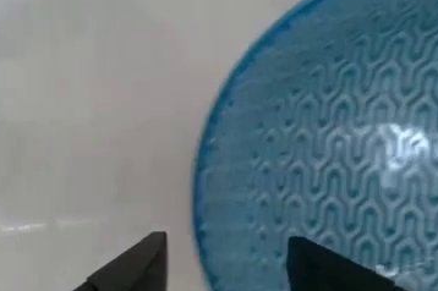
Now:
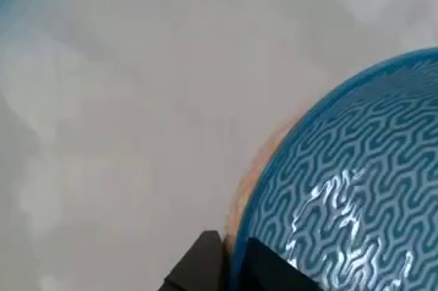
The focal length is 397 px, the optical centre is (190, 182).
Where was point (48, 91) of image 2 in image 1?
out of view
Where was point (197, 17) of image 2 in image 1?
out of view
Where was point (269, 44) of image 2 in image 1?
out of view
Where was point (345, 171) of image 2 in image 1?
moved
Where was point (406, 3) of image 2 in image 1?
out of view
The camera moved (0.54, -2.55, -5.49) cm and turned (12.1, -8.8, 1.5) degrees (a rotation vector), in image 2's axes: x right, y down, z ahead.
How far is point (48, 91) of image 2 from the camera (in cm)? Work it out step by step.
In image 1: out of view, so can't triangulate
Estimated depth: about 33.0 cm
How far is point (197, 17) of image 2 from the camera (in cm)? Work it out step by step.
In image 1: out of view, so can't triangulate
Estimated depth: about 27.8 cm
